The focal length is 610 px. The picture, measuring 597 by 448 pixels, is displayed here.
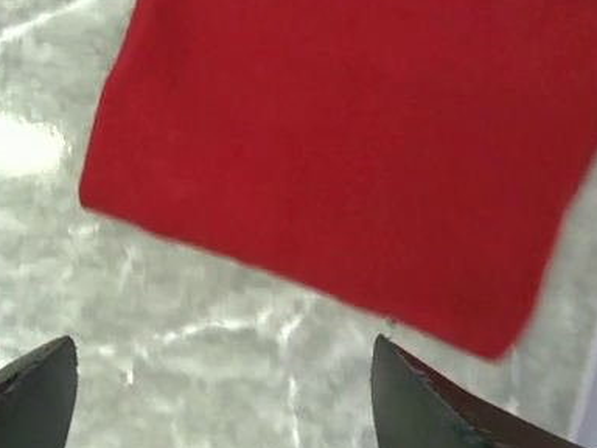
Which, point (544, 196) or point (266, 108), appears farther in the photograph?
point (544, 196)

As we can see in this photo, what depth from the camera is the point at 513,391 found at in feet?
1.184

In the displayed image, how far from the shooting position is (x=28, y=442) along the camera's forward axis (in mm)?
110

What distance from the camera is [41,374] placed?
0.386 feet

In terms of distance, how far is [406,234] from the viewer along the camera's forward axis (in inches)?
12.75

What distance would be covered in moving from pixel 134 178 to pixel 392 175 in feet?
0.425

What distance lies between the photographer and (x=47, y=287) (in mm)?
317

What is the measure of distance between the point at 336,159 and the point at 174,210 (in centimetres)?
8.5

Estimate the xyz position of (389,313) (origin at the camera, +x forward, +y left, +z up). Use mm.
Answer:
(331, -48, -48)

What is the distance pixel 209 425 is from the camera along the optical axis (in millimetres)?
332

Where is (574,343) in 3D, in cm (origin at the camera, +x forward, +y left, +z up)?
(36.7, -16.1, -7.0)

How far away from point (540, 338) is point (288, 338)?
5.82 inches

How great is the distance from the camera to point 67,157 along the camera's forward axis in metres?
0.319

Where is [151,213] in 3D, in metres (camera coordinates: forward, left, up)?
(0.302, 0.073, 0.005)

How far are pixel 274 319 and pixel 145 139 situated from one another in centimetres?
12.1

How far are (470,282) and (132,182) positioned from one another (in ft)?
0.596

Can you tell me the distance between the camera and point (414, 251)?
1.068 feet

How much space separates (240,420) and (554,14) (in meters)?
0.271

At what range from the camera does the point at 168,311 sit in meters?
0.328

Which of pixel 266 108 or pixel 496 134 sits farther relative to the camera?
pixel 496 134
